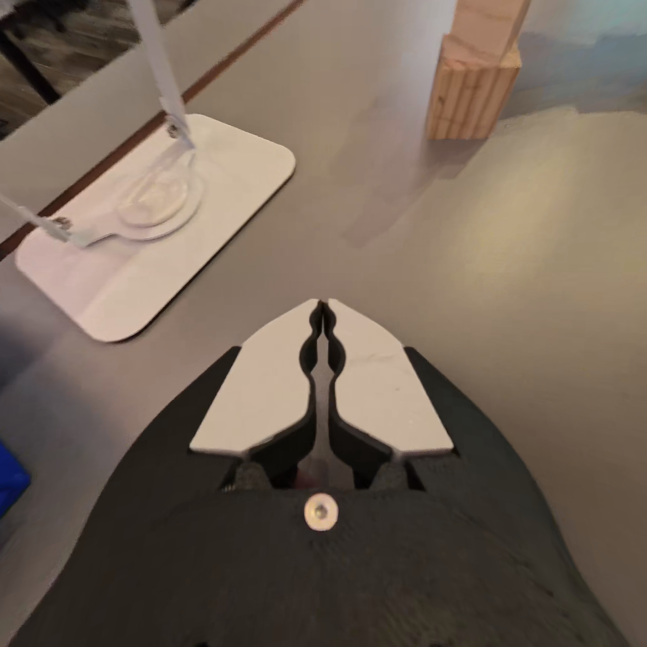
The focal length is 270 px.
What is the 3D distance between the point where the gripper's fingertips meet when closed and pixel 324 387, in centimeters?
5.6

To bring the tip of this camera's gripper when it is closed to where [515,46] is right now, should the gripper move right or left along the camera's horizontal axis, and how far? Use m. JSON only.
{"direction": "right", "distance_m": 0.139}

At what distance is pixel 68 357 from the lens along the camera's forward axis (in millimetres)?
196

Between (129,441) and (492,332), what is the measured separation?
23.5 cm

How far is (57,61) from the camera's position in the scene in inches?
87.41

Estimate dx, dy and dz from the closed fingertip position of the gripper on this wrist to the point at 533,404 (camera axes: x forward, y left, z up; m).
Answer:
(0.008, -0.117, -0.055)

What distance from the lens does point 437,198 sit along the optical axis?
215 mm

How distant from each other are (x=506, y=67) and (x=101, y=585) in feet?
1.008

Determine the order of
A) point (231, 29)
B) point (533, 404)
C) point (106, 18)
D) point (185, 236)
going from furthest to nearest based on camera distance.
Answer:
point (106, 18) > point (231, 29) > point (185, 236) > point (533, 404)

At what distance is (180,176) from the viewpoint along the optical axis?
246 mm

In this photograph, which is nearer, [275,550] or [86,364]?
[275,550]

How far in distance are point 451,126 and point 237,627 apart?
1.004ft

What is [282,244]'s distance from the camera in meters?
0.215

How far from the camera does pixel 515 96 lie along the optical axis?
25.2cm

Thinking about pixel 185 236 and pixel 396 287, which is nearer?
pixel 396 287

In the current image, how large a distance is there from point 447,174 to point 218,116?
24.8 centimetres

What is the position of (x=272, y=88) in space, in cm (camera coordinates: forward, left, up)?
(30.2, 5.7, 26.2)

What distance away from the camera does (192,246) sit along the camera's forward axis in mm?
220

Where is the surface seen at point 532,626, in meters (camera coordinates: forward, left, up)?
(0.038, -0.029, -0.042)

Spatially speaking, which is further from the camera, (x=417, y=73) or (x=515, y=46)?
(x=417, y=73)

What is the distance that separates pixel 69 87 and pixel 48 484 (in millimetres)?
3148

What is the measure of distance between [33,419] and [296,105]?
13.81 inches

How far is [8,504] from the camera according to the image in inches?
6.13

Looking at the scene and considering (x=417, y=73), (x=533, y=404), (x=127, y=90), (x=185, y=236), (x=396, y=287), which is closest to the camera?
(x=533, y=404)

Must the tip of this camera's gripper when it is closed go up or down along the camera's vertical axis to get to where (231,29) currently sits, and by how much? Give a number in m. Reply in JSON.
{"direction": "up", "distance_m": 0.389}

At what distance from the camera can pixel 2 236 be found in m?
0.256

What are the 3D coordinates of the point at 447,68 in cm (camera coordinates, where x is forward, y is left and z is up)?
(19.5, -8.9, 18.3)
